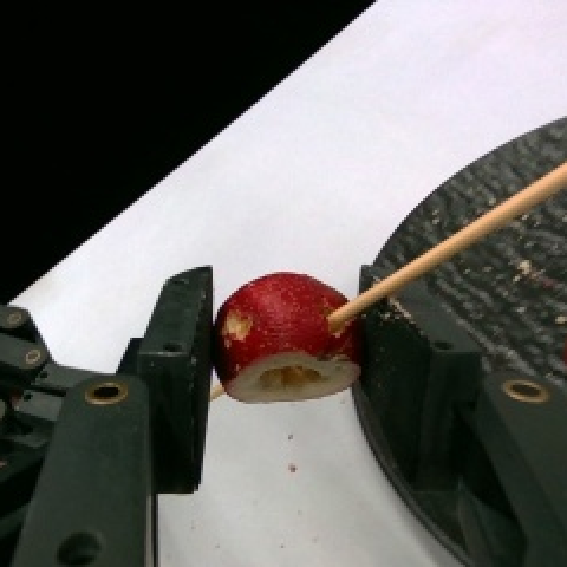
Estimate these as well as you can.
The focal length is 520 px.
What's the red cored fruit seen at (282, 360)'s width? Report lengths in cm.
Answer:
2.6 cm
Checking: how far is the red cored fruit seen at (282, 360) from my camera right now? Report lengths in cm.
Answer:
8.8 cm
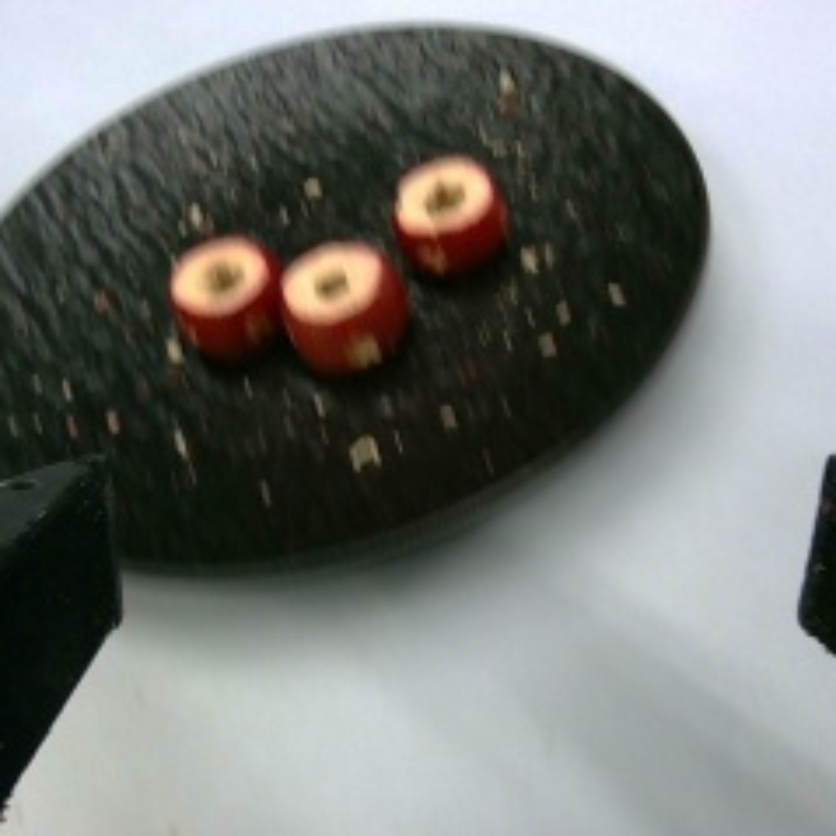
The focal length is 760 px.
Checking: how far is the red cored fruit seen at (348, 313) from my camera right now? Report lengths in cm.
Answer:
17.4 cm
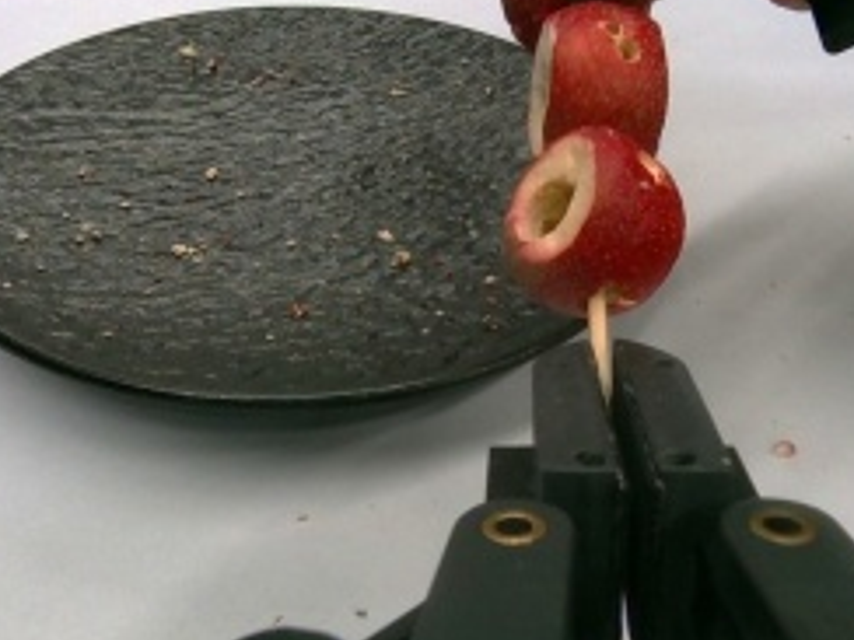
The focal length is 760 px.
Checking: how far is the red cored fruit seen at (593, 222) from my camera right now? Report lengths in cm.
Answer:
10.1 cm
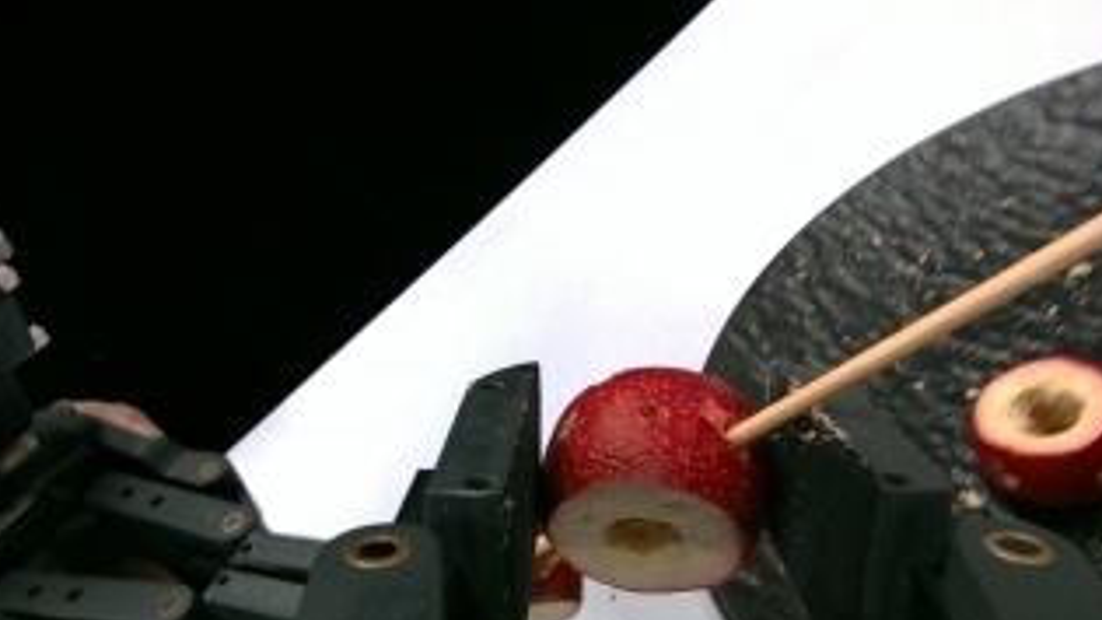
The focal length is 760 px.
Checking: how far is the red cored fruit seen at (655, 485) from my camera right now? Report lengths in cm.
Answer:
8.7 cm
